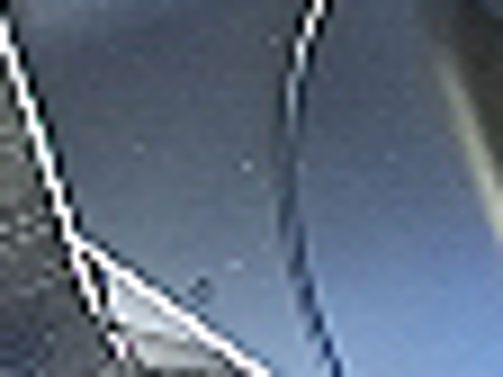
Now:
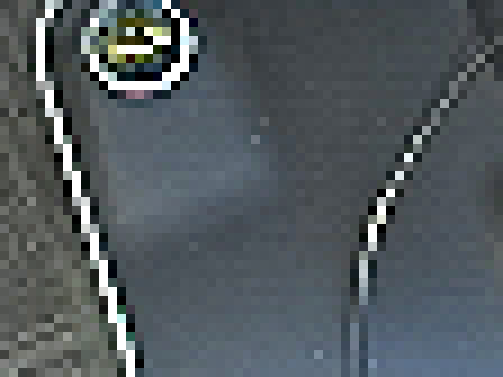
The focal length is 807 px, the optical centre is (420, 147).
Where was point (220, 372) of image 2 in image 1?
[144, 176]
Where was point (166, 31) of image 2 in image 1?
out of view
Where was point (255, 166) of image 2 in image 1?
out of view
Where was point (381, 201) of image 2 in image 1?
[313, 8]
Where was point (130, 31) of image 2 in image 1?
out of view
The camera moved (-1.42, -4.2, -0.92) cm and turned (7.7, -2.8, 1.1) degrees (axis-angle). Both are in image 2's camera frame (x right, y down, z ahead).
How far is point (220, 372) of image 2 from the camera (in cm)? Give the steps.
Match in image 1: (144, 176)
Lens distortion: small
Without the rotation = (144, 176) rotated by (-7.7, 2.8, -1.1) degrees = (185, 289)
Parallax in y = 289 - 372 = -83 px
Pixels from centre = 289 - 147 = 142 px
Depth = (focal length * move down - pixels from centre * move ahead) / parallax = (807 * (-4.2) - 142 * (-0.92)) / (-83) = (-3389.4 - (-130.64)) / (-83) = -3258.76 / (-83) = 39.3 cm
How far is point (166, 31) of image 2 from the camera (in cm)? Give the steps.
Match in image 1: out of view, so can't triangulate
Depth by eye ≈ 41.9 cm
